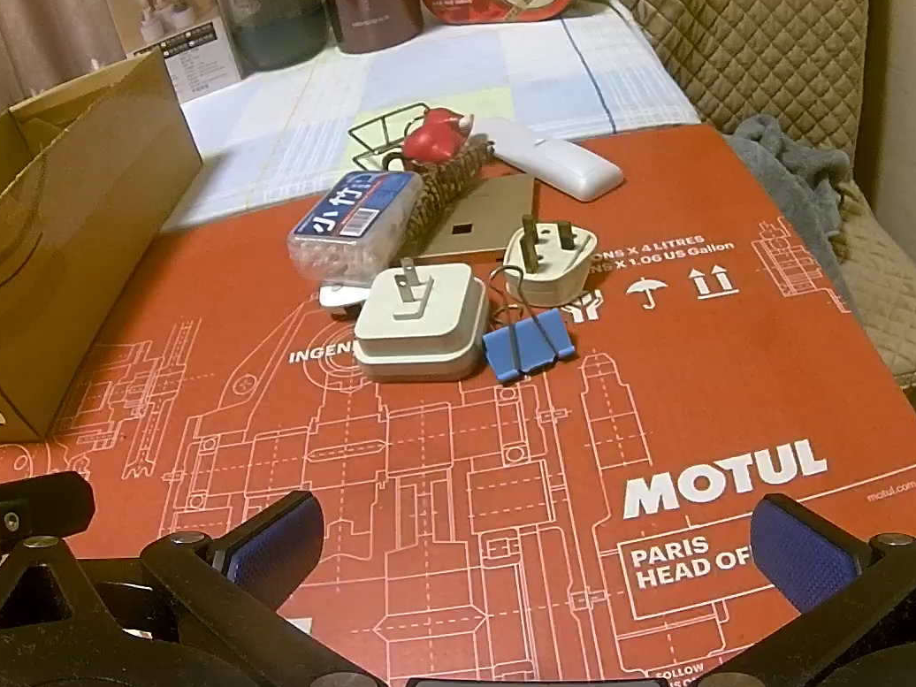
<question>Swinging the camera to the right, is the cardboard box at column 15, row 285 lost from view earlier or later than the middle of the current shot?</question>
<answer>earlier</answer>
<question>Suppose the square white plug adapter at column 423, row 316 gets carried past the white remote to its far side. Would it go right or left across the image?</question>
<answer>right</answer>
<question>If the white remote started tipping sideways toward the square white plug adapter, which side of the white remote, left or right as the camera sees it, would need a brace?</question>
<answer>left</answer>
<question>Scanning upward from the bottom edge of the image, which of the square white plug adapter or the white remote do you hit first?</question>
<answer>the square white plug adapter</answer>
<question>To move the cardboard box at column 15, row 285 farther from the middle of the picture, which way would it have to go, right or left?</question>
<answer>left</answer>
